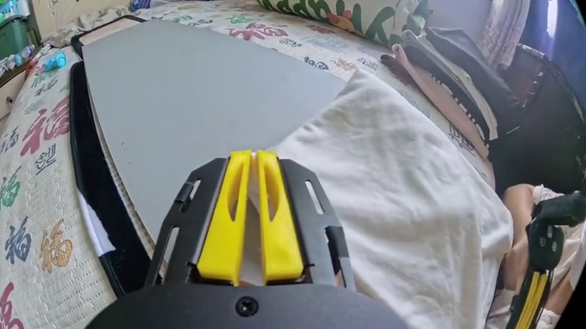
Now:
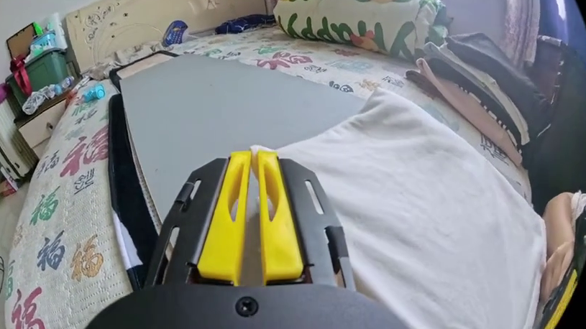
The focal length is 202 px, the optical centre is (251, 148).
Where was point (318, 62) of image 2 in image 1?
[293, 37]
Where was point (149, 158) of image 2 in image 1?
[114, 131]
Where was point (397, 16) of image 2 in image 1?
[378, 1]
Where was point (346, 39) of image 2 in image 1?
[322, 16]
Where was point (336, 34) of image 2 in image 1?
[313, 11]
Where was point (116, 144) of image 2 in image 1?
[78, 115]
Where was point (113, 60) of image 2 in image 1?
[76, 26]
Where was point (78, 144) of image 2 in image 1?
[38, 118]
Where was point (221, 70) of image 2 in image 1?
[191, 37]
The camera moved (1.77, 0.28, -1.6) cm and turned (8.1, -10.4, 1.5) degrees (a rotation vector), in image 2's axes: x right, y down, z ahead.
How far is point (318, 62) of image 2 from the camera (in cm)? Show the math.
In image 1: (293, 37)
Lens distortion: too large to triangulate
Depth ~ 77.6 cm
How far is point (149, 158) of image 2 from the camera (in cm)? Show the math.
In image 1: (114, 131)
Lens distortion: too large to triangulate
Depth ~ 40.0 cm
